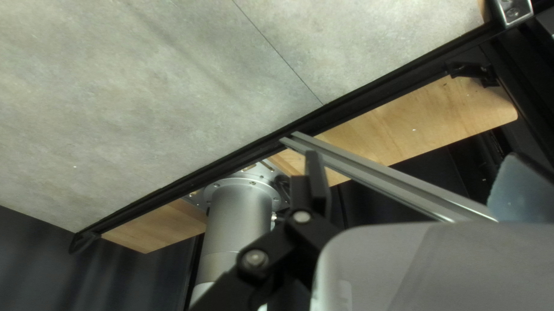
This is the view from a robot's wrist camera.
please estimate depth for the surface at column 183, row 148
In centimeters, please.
41.0 centimeters.

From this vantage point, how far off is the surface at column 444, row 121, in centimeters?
Approximately 35.5 centimeters.

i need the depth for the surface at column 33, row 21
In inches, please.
About 11.1 inches from the camera.

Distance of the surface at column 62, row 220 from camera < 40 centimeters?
no

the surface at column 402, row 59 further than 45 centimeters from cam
no

